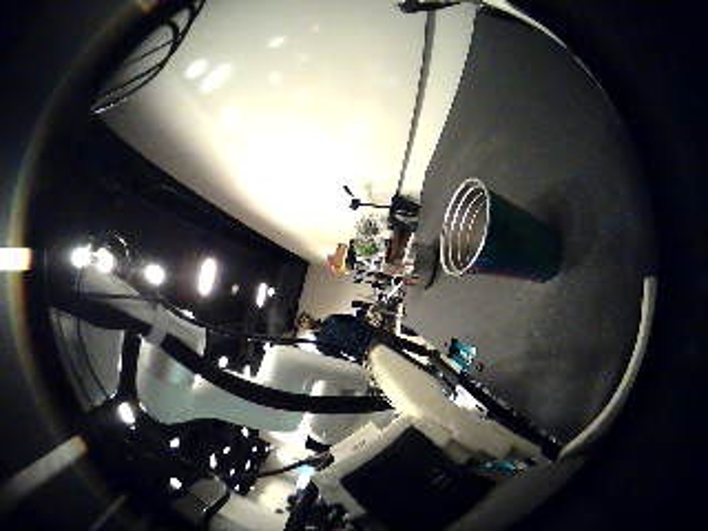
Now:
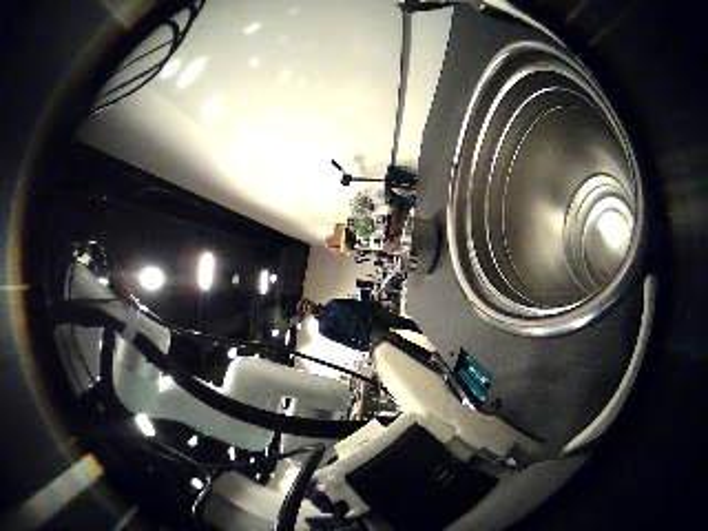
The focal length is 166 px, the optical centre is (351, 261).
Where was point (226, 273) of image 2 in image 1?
[226, 281]
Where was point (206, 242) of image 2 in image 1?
[209, 248]
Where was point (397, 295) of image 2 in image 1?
[392, 317]
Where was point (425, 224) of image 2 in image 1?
[424, 249]
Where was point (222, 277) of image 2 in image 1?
[222, 285]
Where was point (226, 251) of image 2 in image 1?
[228, 259]
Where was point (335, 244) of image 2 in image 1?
[335, 263]
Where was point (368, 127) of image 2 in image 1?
[379, 159]
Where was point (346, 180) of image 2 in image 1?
[354, 204]
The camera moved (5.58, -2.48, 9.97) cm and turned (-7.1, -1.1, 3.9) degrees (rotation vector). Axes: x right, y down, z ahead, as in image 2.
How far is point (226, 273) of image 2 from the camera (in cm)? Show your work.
In image 1: (226, 281)
Lens distortion: too large to triangulate
Depth by eye ≈ 341.0 cm
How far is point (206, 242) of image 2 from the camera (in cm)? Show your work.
In image 1: (209, 248)
Lens distortion: too large to triangulate
Depth by eye ≈ 280.0 cm
